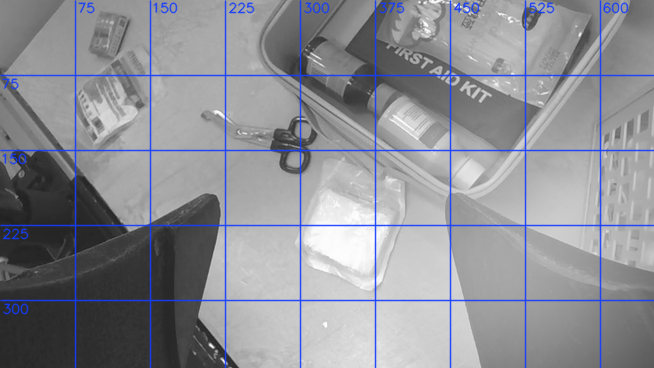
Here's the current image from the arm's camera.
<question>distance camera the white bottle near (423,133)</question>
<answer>Its depth is about 0.338 m.</answer>
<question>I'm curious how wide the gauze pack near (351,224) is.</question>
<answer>The gauze pack near (351,224): about 0.092 m.</answer>
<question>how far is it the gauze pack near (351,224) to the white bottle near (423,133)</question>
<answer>Roughly 0.113 m.</answer>
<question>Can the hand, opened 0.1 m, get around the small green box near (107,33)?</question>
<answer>yes</answer>
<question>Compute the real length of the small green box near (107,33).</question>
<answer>Looks like 0.061 m.</answer>
